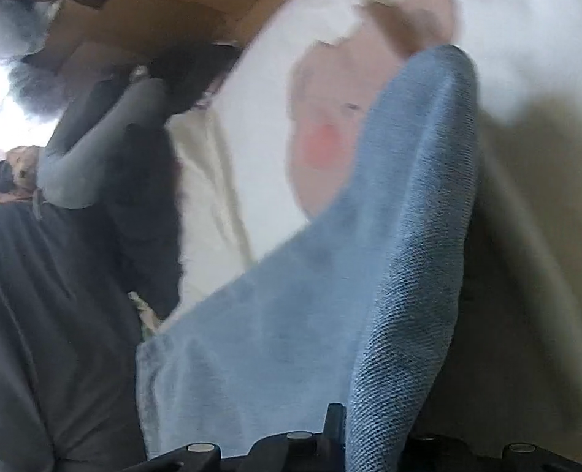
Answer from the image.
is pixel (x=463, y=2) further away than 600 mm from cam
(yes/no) No
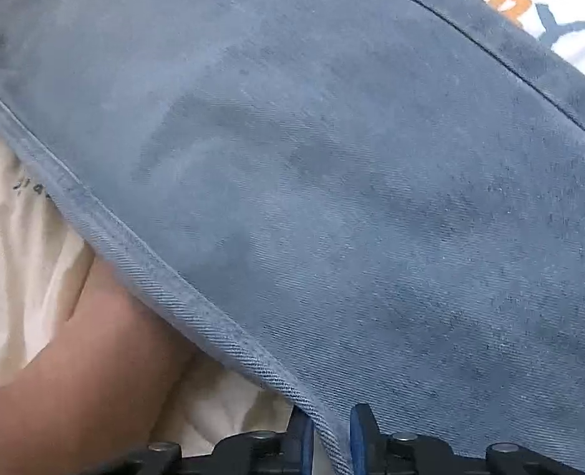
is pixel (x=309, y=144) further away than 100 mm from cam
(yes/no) Yes
